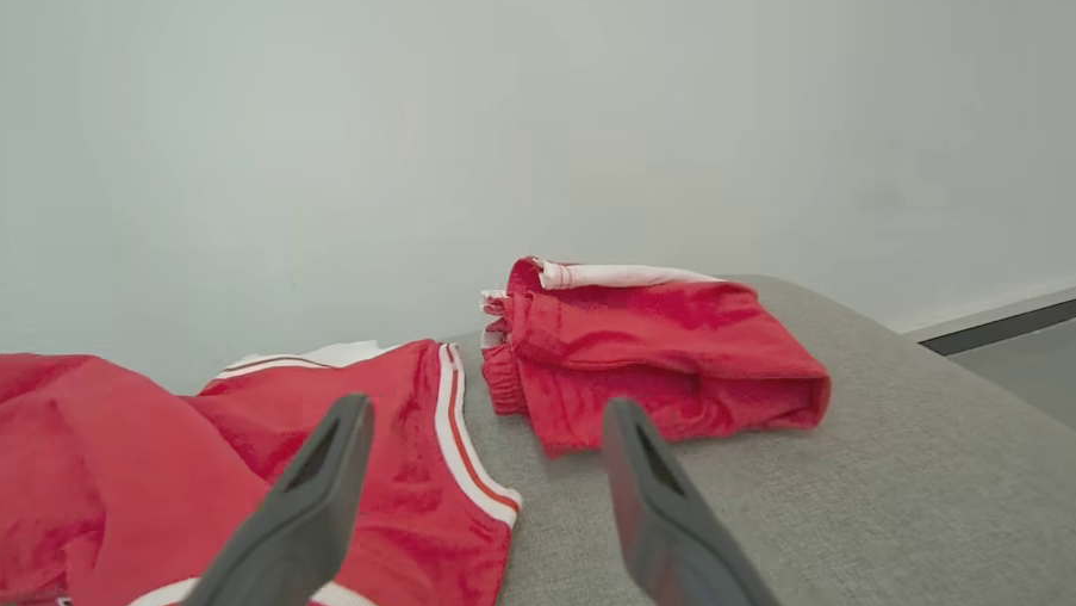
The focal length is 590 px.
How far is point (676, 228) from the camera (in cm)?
69.0
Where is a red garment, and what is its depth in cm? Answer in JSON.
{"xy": [676, 344], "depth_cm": 28.3}
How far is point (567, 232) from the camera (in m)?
0.67
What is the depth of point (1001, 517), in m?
0.21
